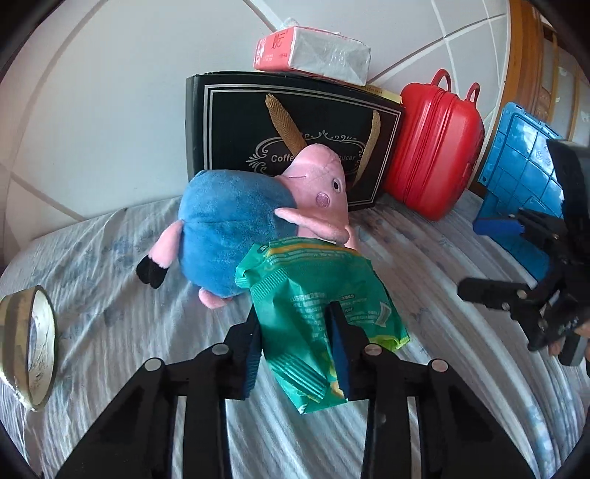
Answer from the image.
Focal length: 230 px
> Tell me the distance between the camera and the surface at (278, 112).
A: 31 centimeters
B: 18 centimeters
B
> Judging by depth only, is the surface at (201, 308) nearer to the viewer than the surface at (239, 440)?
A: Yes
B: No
B
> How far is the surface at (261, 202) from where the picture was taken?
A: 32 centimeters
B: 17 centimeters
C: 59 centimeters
B
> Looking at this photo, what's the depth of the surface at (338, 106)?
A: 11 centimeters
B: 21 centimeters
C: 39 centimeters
B
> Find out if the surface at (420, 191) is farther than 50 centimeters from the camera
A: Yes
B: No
B
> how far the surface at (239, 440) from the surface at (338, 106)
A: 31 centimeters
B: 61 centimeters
A
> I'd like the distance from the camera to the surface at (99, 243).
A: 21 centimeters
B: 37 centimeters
A
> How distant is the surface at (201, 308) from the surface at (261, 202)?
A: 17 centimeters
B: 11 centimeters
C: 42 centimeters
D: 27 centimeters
B
